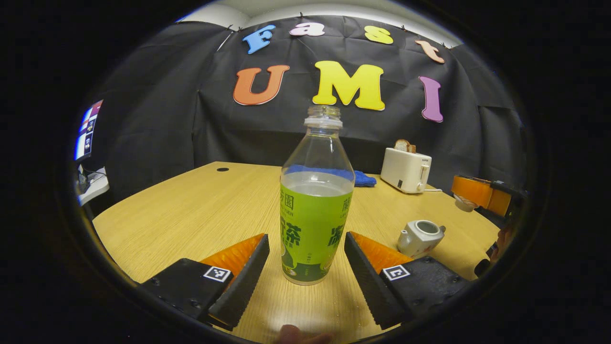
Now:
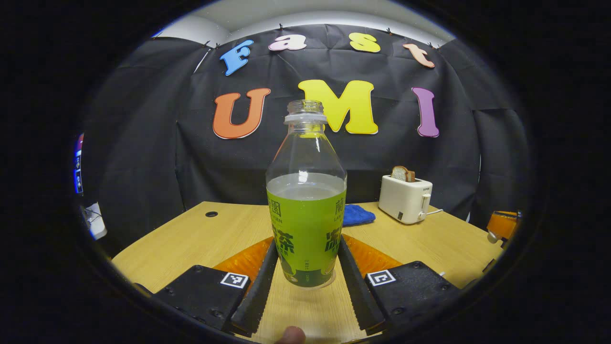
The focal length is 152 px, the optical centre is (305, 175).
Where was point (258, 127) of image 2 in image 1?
[276, 96]
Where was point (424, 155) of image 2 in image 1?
[427, 137]
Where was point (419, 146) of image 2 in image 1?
[423, 128]
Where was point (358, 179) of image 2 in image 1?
[363, 148]
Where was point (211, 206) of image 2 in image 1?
[222, 164]
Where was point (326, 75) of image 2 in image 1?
[341, 58]
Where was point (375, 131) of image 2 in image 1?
[382, 108]
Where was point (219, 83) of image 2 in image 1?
[242, 60]
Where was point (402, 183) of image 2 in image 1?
[403, 152]
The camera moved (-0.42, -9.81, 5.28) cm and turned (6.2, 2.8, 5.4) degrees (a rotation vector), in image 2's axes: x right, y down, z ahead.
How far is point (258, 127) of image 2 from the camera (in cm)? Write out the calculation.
Same point in image 1: (276, 96)
Lens distortion: too large to triangulate
Estimated depth ≈ 57.3 cm
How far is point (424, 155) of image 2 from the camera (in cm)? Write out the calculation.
Same point in image 1: (427, 137)
Lens distortion: too large to triangulate
Estimated depth ≈ 57.1 cm
